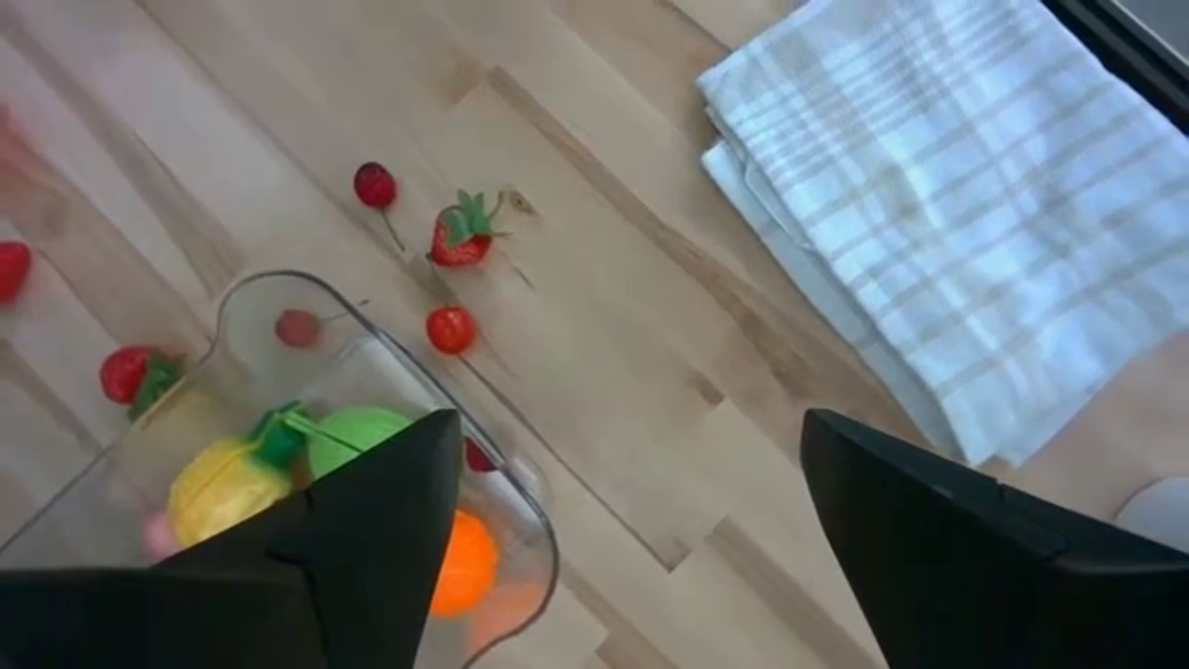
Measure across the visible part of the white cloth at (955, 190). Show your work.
True size ≈ 18.4 cm
Opposite edges: (818, 306), (1103, 67)
Apparent size = sqrt((1103 - 818)^2 + (306 - 67)^2) = 372 px
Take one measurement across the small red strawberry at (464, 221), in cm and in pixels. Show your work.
True size ≈ 3.7 cm
Opposite edges: (456, 267), (470, 196)
Apparent size = sqrt((470 - 456)^2 + (267 - 196)^2) = 72 px
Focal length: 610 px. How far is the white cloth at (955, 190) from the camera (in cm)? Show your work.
Depth = focal length * true size / apparent size = 610 * 18.4 / 372 = 30.2 cm
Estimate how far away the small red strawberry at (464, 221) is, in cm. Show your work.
Depth = focal length * true size / apparent size = 610 * 3.7 / 72 = 31.3 cm
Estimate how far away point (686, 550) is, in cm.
32.0
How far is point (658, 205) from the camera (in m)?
0.335
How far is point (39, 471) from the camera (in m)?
0.333
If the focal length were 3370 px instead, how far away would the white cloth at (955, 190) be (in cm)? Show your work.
Depth = focal length * true size / apparent size = 3370 * 18.4 / 372 = 166.7 cm
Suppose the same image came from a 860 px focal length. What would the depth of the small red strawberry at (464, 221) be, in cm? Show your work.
Depth = focal length * true size / apparent size = 860 * 3.7 / 72 = 44.2 cm
